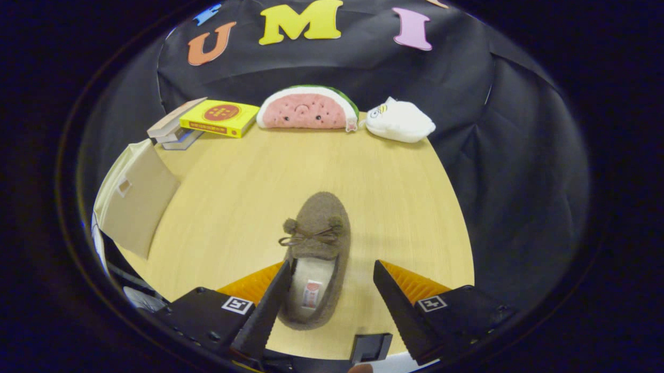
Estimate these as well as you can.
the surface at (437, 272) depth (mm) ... 221
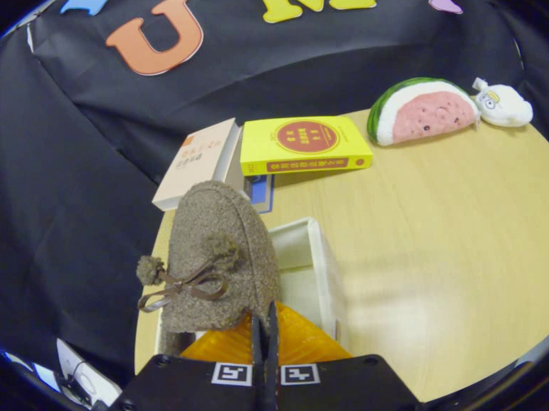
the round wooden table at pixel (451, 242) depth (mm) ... 279
